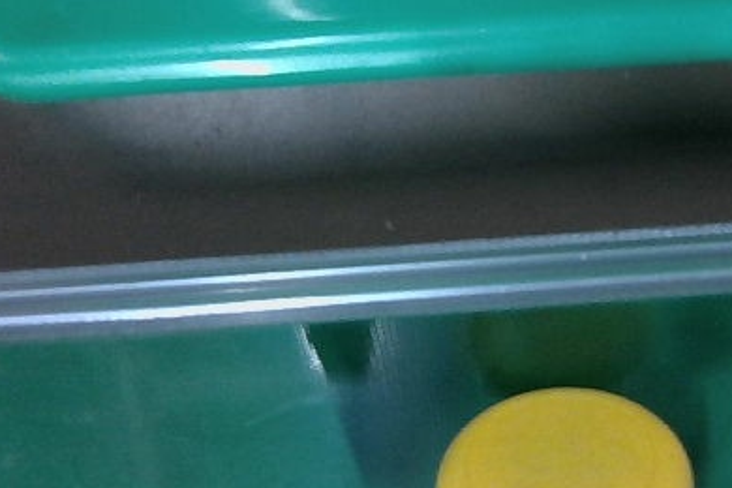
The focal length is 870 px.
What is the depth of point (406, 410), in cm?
15.5
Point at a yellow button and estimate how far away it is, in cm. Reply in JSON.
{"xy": [567, 483], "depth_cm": 13.4}
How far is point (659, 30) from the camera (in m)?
0.165
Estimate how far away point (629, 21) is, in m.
0.165
